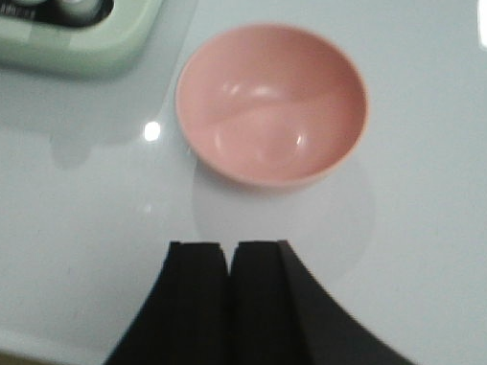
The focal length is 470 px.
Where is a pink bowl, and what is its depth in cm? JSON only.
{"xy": [273, 102], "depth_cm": 38.6}
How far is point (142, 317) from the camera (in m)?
0.093
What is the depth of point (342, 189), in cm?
36.1
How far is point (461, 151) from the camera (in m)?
0.379
